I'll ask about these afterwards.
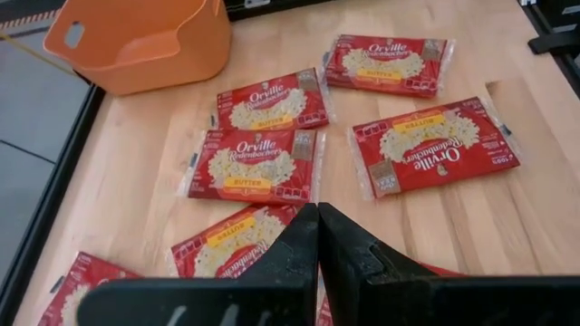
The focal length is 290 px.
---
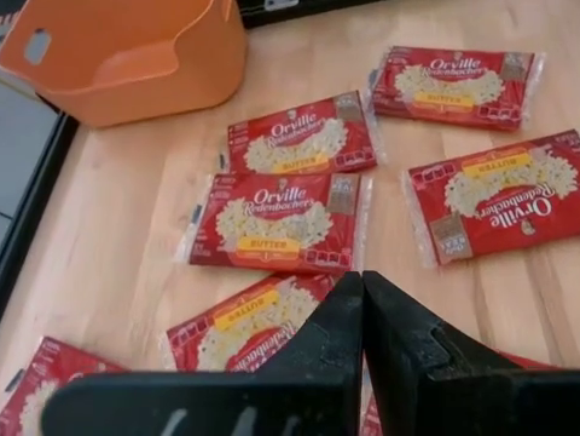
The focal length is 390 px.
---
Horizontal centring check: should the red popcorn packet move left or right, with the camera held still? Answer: left
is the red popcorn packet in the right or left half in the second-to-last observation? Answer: right
